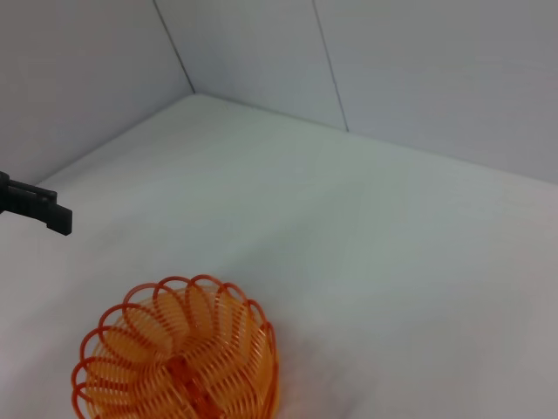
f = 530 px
Please report the distance between the lens and the basket near (179,359).
A: 0.388 metres
B: 0.186 metres
C: 1.682 metres
D: 0.808 metres
A
How far back from the lens is the spot at pixel (363,35)?
A: 1.674 metres
B: 0.750 metres
C: 0.502 metres
D: 1.120 metres
C
Need depth of the spot at pixel (479,63) from the camera.
A: 0.099 metres
B: 0.418 metres
C: 0.161 metres
D: 0.259 metres
B
How far away from the viewer does the spot at pixel (283,361) sit?
A: 0.221 metres
B: 0.644 metres
C: 0.377 metres
D: 0.130 metres
C
Tell me the distance from the viewpoint to the spot at pixel (111,77).
A: 0.834 metres
B: 1.701 metres
A
